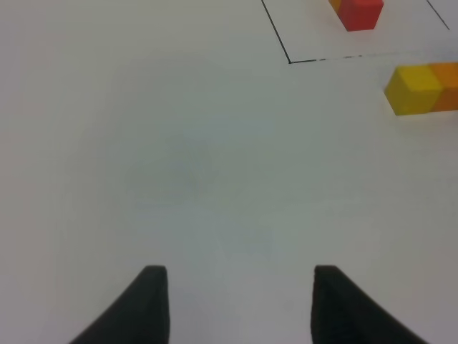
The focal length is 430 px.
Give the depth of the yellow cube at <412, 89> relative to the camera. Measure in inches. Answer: 18.7 in from the camera.
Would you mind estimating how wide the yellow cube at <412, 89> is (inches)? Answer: About 2.5 in, judging by the image.
